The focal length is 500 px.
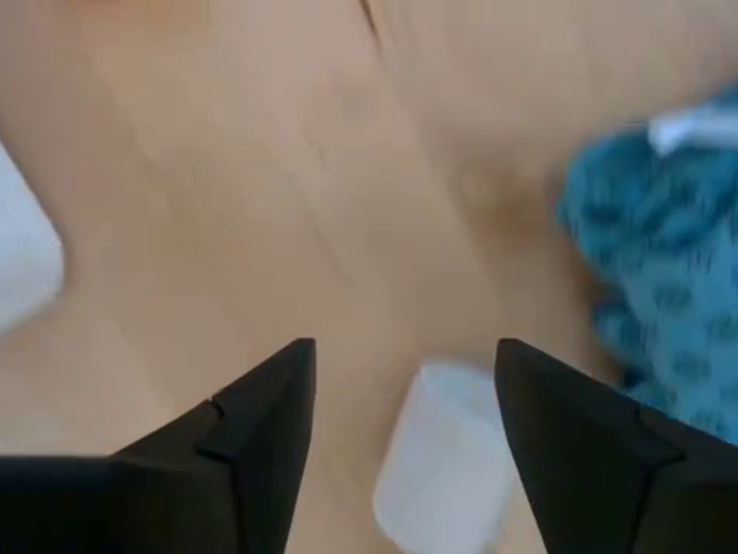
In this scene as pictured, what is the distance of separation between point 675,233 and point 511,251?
0.054 meters

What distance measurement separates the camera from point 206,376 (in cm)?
20.5

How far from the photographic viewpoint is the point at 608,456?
0.067 meters

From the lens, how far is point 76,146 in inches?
7.56

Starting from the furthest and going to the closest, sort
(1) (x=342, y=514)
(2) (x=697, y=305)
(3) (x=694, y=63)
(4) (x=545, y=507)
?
(1) (x=342, y=514) → (3) (x=694, y=63) → (2) (x=697, y=305) → (4) (x=545, y=507)

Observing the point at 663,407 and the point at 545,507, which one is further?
the point at 663,407

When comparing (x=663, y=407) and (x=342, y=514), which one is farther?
(x=342, y=514)

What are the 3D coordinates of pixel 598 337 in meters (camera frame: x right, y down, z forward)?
(0.087, 0.023, 0.191)

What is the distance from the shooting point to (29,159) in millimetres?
193

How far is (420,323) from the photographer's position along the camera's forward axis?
19.6cm

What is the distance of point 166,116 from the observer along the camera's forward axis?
0.618ft

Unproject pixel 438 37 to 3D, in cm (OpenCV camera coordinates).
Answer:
(2.5, -8.6, 17.9)

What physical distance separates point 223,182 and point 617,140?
142 millimetres

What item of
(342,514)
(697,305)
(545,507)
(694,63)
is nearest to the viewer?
(545,507)

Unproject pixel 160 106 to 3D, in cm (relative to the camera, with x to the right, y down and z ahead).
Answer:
(-8.0, -6.5, 18.8)

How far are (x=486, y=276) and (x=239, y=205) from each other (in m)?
0.099

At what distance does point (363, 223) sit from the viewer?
0.627 ft

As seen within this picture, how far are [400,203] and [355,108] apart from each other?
3.9 cm

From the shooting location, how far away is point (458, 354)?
19.8 centimetres

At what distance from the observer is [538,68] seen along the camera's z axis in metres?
0.179

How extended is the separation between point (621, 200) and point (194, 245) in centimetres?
15.6

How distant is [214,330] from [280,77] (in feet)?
0.335

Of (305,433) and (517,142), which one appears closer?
(305,433)
